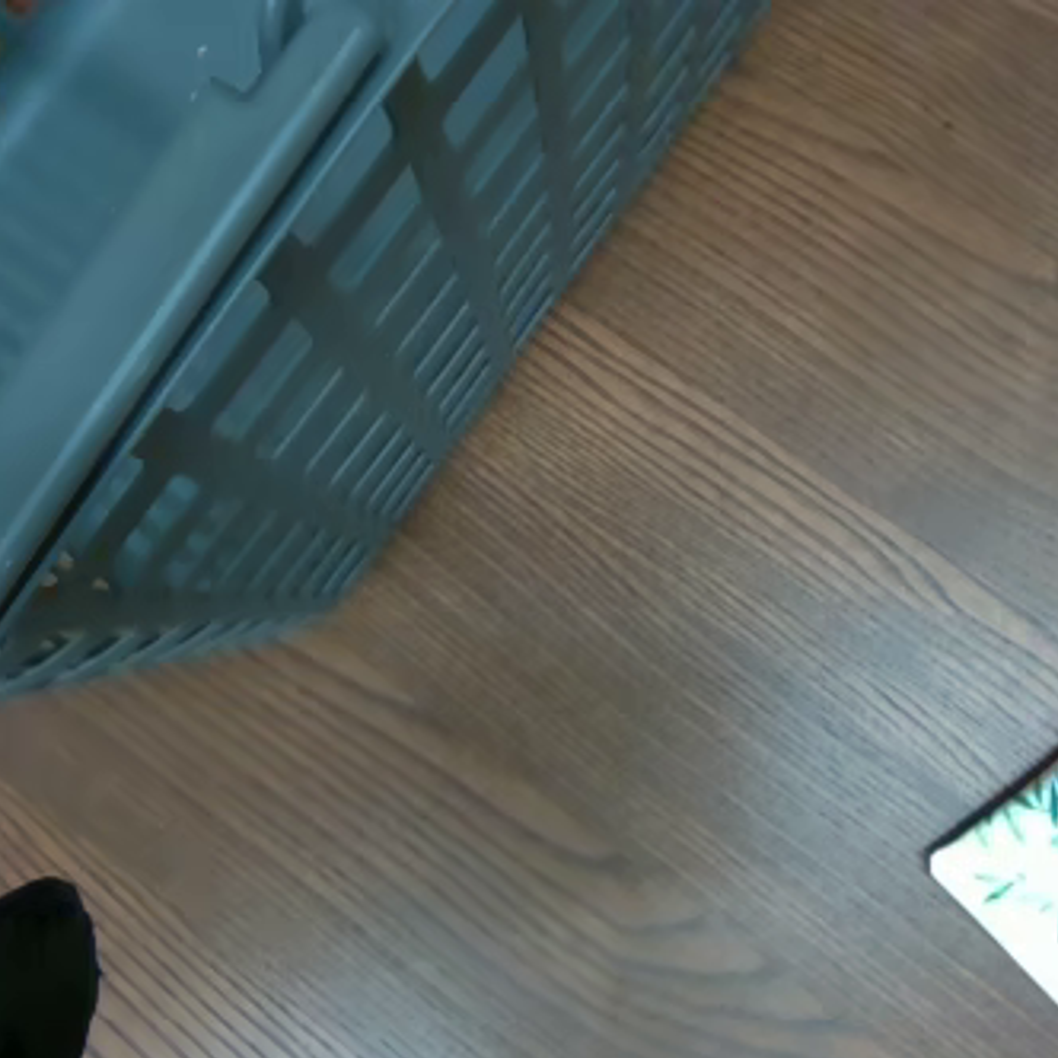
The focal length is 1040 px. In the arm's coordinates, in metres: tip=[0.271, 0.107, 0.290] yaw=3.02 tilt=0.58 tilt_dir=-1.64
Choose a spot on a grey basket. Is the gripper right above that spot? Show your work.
Grey basket: at (141, 253)
Spot straight below the gripper: (642, 761)
Offset right in the image ≈ -0.064 m
Offset up in the image ≈ 0.080 m
Image right, in the arm's axes = (cos(yaw), sin(yaw)) = (cos(3.02), sin(3.02)) = (-0.993, 0.121)
Image up, in the arm's axes = (-sin(yaw), cos(yaw)) = (-0.121, -0.993)
Move = offset right × image right + offset up × image up = -0.064 × (-0.993, 0.121) + 0.080 × (-0.121, -0.993) = (0.054, -0.087) m
Goal = tip + move = (0.271, 0.107) + (0.054, -0.087) = (0.325, 0.020) m
Length of the move = √(0.054² + (-0.087)²) = 0.102 m
Lined up (within 0.02 m)? 0.102 ≥ 0.02, so no
